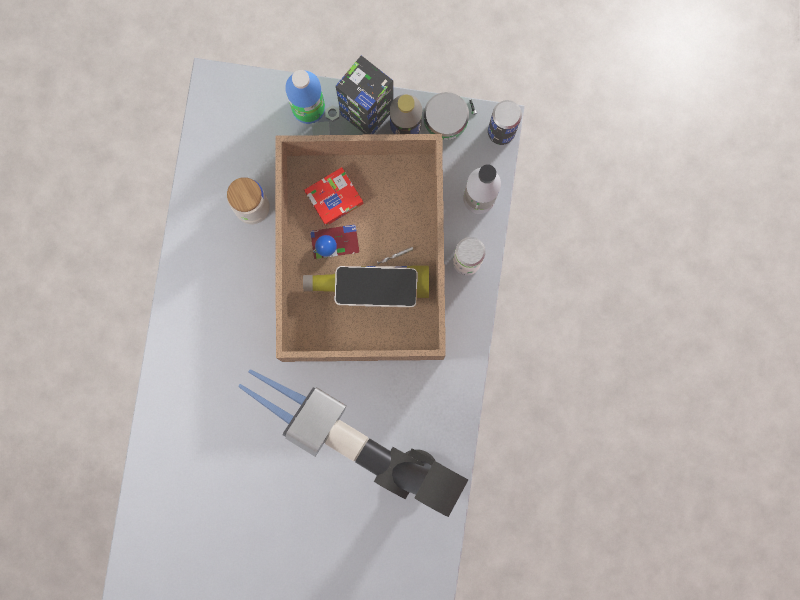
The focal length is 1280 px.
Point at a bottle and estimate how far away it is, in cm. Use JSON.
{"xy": [305, 96], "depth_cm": 227.6}
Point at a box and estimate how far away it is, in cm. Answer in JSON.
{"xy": [365, 96], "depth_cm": 222.9}
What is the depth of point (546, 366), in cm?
328.0
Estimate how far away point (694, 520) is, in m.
3.239
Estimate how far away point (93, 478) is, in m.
3.249
